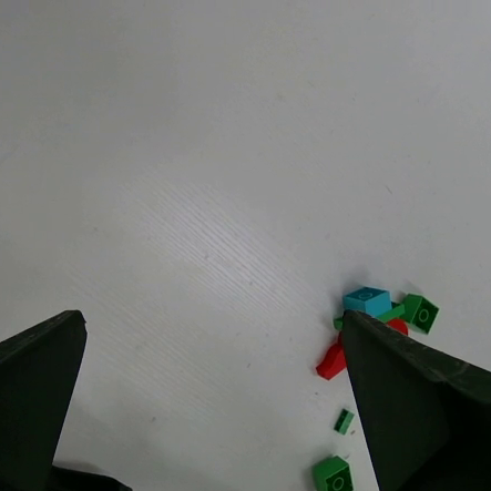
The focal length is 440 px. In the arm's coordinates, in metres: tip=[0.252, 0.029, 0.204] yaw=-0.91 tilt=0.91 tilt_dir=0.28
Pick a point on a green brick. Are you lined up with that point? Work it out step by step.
Green brick: at (330, 473)
Where the gripper would land, going straight down: (106, 277)
Error right in the picture ≈ 0.207 m
Error up in the picture ≈ -0.199 m
Picture right, in the arm's axes = (cos(yaw), sin(yaw)) = (cos(-0.91), sin(-0.91)) = (0.614, -0.790)
Picture up, in the arm's axes = (-sin(yaw), cos(yaw)) = (0.790, 0.614)
Move = error right × picture right + error up × picture up = 0.207 × (0.614, -0.790) + (-0.199) × (0.790, 0.614) = (-0.030, -0.286) m
New position = tip + move = (0.252, 0.029) + (-0.030, -0.286) = (0.222, -0.257) m
Length of the move = √((-0.030)² + (-0.286)²) = 0.288 m
Lined up (within 0.02 m)? 0.288 ≥ 0.02, so no
